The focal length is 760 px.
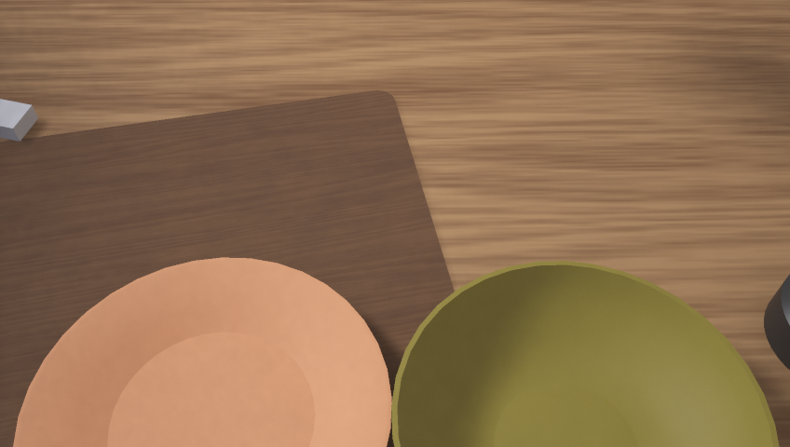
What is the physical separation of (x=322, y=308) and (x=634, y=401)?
0.189m

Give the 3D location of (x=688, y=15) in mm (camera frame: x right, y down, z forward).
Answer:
(259, -184, 675)

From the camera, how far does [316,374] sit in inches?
17.57

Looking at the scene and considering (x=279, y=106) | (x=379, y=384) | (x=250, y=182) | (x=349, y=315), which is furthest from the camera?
(x=279, y=106)

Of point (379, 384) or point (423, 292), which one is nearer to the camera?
point (379, 384)

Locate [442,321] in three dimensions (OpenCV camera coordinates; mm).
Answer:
(27, 55, 431)

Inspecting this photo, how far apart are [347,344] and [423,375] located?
5.3 centimetres

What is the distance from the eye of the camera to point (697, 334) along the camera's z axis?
1.400ft

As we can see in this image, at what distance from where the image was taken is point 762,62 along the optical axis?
0.635 metres

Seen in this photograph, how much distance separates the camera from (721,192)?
0.546m

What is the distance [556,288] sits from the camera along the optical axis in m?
0.453

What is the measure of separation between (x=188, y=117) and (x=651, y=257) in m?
0.355

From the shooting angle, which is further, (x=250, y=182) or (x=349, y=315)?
(x=250, y=182)

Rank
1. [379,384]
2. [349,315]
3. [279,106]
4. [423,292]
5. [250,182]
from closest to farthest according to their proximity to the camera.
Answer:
[379,384]
[349,315]
[423,292]
[250,182]
[279,106]

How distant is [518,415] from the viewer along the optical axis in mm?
433

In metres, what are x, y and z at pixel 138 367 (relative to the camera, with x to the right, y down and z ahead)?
(-0.151, 0.085, 0.451)

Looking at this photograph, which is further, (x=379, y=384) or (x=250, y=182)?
(x=250, y=182)

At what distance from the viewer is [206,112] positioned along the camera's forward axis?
595 millimetres

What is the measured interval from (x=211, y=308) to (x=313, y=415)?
9.5 centimetres

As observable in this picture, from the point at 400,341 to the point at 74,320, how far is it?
0.203 m

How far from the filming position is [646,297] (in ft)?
1.445

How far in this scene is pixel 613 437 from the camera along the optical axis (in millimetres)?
426

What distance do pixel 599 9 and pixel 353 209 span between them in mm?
314
